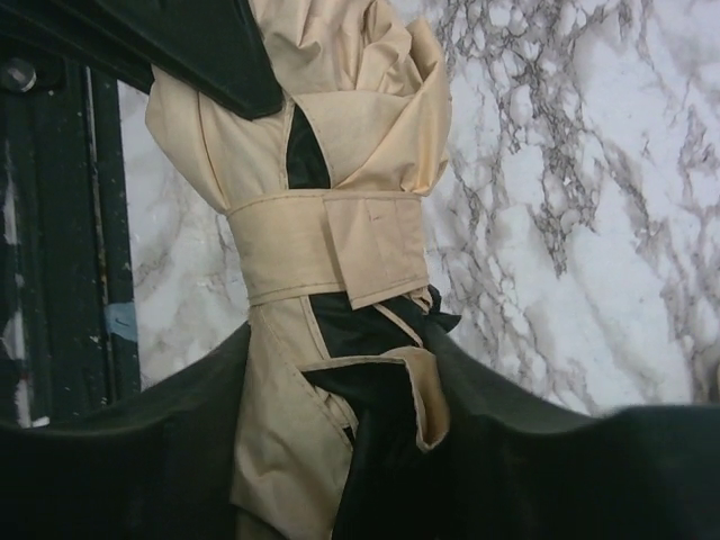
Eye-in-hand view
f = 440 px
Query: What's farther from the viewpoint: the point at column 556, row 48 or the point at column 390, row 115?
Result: The point at column 556, row 48
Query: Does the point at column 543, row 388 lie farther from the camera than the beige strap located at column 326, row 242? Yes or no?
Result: Yes
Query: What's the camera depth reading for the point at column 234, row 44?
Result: About 4.8 inches
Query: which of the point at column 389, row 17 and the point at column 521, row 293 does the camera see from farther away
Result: The point at column 521, row 293
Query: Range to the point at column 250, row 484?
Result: About 4.1 inches
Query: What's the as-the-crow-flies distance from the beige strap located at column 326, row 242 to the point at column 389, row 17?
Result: About 3.0 inches
